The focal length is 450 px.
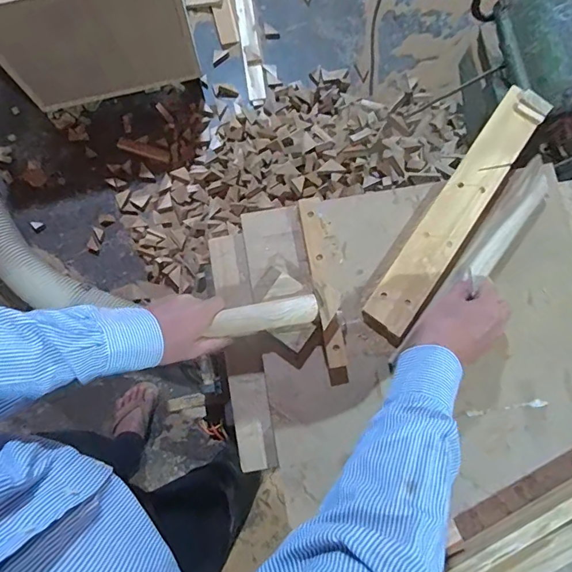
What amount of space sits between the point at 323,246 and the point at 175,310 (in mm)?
230

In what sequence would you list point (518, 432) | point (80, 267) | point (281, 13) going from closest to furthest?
point (518, 432) < point (80, 267) < point (281, 13)

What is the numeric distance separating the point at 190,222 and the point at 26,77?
65.4cm

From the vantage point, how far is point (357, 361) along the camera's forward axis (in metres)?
0.623

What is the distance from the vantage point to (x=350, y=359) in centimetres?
62.4

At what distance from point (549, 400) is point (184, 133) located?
1.409 meters

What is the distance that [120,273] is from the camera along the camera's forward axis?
149.4 cm

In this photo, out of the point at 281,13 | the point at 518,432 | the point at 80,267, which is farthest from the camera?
the point at 281,13

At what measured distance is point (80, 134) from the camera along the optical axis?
5.238ft

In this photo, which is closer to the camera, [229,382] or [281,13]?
[229,382]

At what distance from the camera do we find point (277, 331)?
604 mm

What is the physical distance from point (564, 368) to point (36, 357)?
2.177 ft

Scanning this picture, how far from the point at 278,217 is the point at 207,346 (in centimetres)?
21.4

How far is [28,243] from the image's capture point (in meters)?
1.539

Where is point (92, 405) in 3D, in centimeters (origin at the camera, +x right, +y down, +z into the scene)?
(-61.3, 38.0, 140.8)

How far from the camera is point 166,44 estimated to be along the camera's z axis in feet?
4.561

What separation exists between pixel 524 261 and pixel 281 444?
43.7 cm

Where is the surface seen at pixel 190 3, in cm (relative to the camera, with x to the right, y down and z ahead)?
(-36.7, -109.0, 171.5)

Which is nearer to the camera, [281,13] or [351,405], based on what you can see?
[351,405]

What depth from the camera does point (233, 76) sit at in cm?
164.2

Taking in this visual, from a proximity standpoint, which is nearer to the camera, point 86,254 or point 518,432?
point 518,432

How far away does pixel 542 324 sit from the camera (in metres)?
0.631

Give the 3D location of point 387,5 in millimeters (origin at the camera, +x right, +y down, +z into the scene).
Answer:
(400, -1104, 1751)
